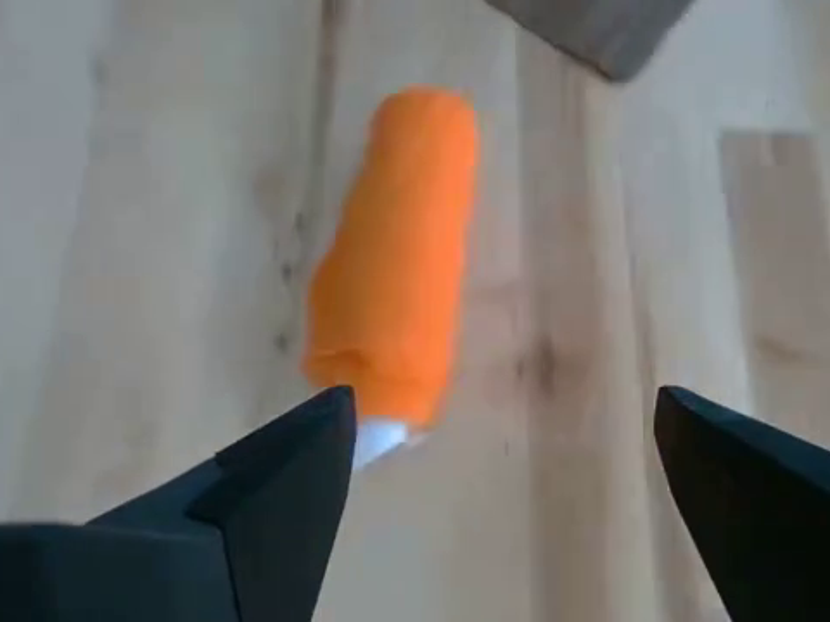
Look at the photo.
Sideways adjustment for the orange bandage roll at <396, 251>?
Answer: 29 mm left.
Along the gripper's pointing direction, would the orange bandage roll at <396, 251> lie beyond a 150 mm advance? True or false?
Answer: False.
